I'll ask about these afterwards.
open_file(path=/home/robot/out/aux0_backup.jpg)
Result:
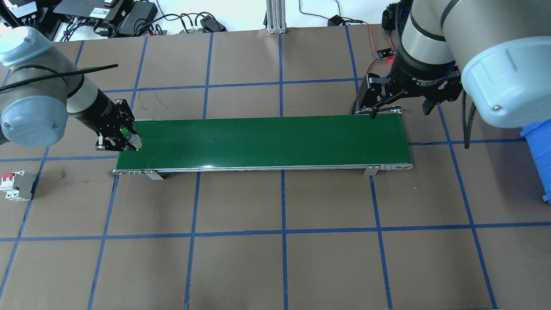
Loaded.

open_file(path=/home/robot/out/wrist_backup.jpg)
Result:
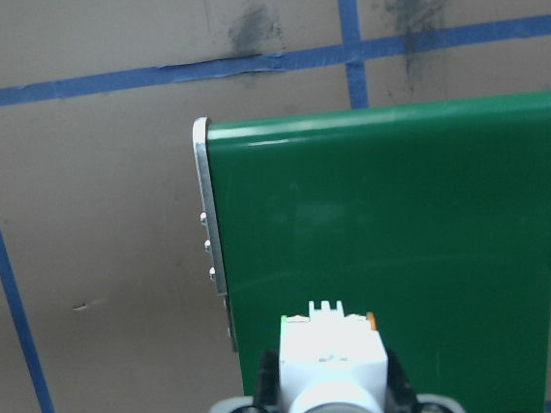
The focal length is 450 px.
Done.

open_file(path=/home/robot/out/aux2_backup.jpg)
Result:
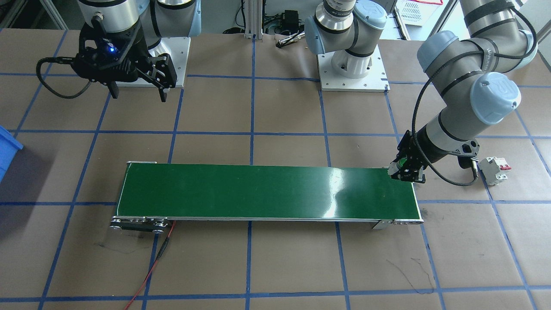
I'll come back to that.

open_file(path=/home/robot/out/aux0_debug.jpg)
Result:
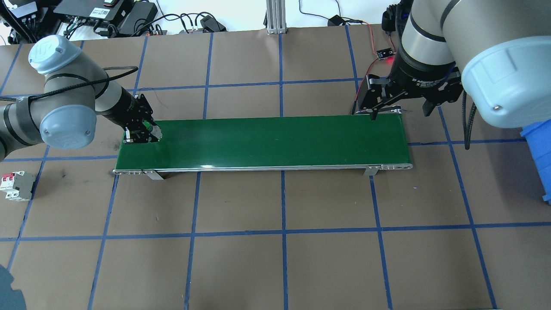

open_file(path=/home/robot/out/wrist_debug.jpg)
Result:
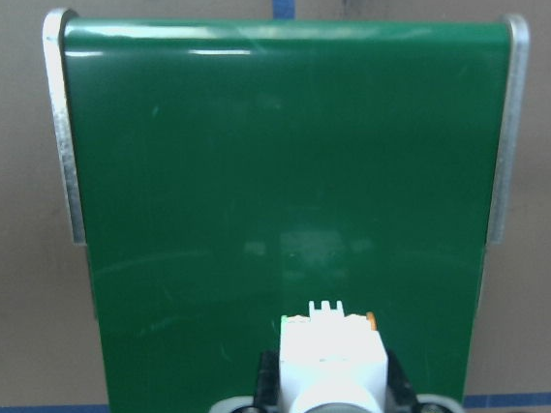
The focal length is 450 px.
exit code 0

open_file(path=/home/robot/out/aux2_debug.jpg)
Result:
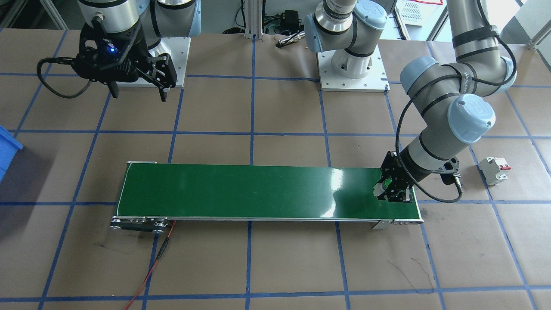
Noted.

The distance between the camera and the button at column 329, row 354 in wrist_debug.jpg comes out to 13.0 cm.
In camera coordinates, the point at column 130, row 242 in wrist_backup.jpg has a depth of 28.9 cm.
